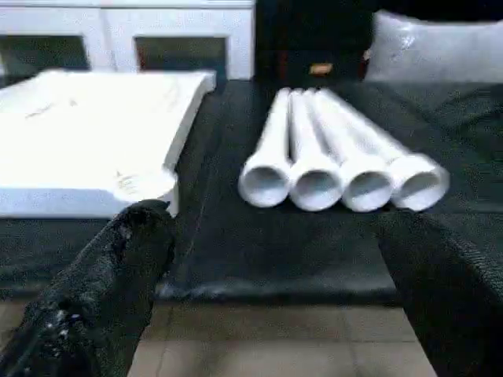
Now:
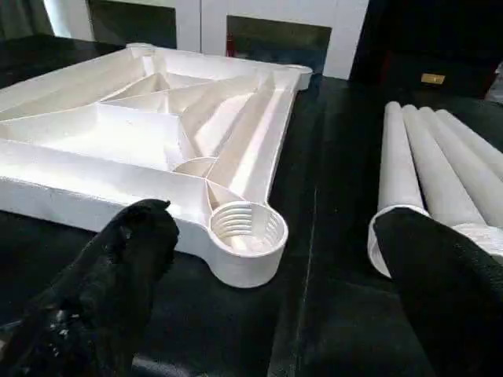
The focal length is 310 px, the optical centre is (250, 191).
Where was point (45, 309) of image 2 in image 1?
on the gripper
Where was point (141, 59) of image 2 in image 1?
[54, 83]
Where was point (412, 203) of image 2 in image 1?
[272, 150]
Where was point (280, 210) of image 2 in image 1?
[183, 178]
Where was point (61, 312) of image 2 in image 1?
on the gripper
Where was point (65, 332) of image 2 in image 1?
on the gripper
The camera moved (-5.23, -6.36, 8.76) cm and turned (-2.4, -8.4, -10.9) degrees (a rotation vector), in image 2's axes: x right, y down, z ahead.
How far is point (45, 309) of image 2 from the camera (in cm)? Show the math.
In image 1: it moves with the camera, so can't triangulate
Depth by eye ~ 5.4 cm
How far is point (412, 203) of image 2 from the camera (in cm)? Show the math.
In image 1: (272, 150)
Lens distortion: small
With the camera's turn undone = (272, 150) rotated by (2.4, 8.4, 10.9) degrees = (327, 145)
Disparity in x = 327 - 412 = -85 px
Pixels from centre = 327 - 250 = 77 px
Depth = (focal length * move right - pixels from centre * move ahead) / disparity = (310 * (-5.23) - 77 * 8.76) / (-85) = (-1621.3 - 674.52) / (-85) = -2295.82 / (-85) = 27.0 cm
